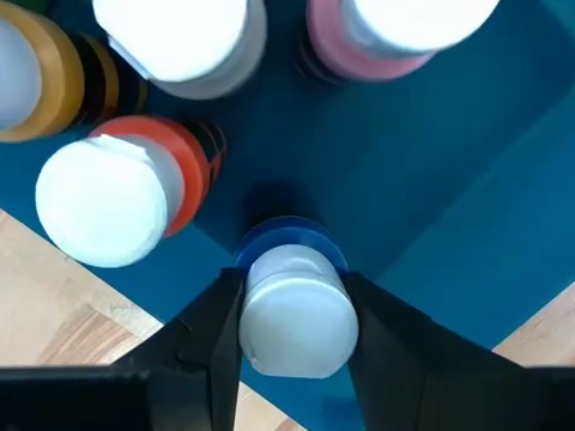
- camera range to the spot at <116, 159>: 7.4 cm
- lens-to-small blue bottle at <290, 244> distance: 10.4 cm
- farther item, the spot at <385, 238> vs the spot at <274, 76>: the spot at <385, 238>
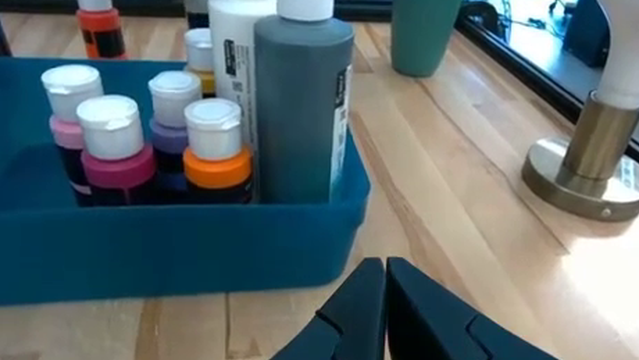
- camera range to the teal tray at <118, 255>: 22.9 cm
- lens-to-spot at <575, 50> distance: 351.4 cm
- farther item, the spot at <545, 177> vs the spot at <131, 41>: the spot at <131, 41>
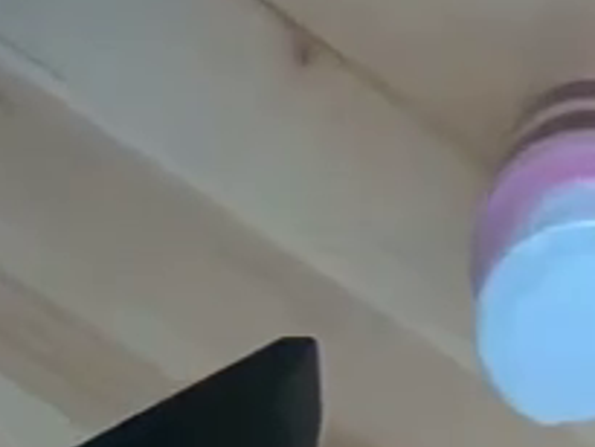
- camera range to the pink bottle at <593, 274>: 10.1 cm
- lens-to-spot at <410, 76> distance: 20.4 cm
